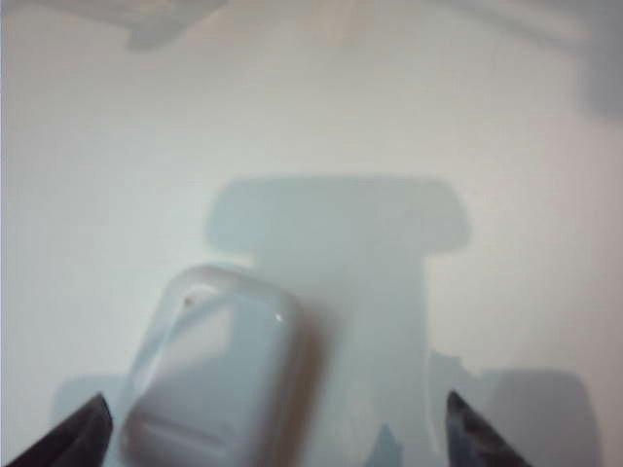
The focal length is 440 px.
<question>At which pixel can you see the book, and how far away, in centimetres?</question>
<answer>I can't find the book in this picture.</answer>
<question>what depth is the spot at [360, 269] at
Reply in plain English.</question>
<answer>As far as I can tell, the spot at [360, 269] is 13.9 cm from the camera.</answer>
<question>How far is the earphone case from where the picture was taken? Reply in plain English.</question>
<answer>From the viewpoint of this photo, the earphone case is 11.1 cm away.</answer>
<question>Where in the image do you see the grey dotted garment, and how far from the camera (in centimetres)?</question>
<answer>I'd need a view that shows the grey dotted garment, and this one doesn't.</answer>
